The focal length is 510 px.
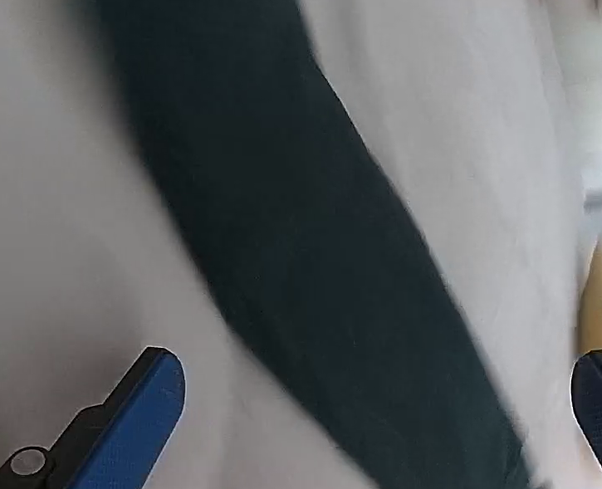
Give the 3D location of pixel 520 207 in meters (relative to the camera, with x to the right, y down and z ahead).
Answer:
(0.269, -0.045, 0.591)

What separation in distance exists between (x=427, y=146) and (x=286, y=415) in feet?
0.723

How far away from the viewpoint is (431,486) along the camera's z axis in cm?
29.2

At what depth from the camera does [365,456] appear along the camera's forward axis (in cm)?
23.4

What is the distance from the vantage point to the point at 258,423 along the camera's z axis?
18.1cm

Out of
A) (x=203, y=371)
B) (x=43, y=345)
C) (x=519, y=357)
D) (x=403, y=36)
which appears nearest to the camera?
(x=43, y=345)

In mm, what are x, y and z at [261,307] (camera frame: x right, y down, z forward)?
(-14, 22, 182)

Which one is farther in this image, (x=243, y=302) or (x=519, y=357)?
(x=519, y=357)

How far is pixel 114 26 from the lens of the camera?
14.0cm

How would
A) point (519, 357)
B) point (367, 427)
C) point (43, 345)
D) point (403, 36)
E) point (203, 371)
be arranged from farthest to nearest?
1. point (519, 357)
2. point (403, 36)
3. point (367, 427)
4. point (203, 371)
5. point (43, 345)

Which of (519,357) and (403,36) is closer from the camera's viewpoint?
(403,36)

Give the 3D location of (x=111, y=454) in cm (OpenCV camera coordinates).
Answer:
(-3.4, 3.7, 8.1)

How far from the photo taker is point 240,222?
17.6cm

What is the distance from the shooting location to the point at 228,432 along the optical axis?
168 mm

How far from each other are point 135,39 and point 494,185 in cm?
42.9

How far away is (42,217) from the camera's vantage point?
4.76 inches

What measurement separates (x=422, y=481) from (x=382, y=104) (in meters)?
0.228

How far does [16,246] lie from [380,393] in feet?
0.616

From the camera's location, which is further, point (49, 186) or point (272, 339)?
point (272, 339)

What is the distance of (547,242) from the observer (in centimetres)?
74.8

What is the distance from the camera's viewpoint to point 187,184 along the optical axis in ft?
0.523

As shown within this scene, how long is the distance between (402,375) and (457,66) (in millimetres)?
290

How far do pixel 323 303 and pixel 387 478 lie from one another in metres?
0.112
